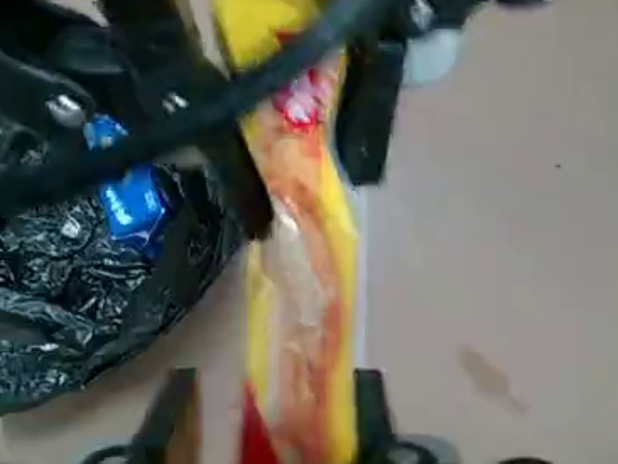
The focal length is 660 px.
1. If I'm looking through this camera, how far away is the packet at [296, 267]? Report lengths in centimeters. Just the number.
11.3
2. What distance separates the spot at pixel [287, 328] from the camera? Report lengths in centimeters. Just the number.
11.3
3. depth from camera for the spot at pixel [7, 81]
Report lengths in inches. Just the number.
4.1
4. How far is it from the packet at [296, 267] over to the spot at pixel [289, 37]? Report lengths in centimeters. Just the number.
3.9
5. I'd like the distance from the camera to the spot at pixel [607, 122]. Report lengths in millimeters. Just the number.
575
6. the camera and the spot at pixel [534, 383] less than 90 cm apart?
Yes.
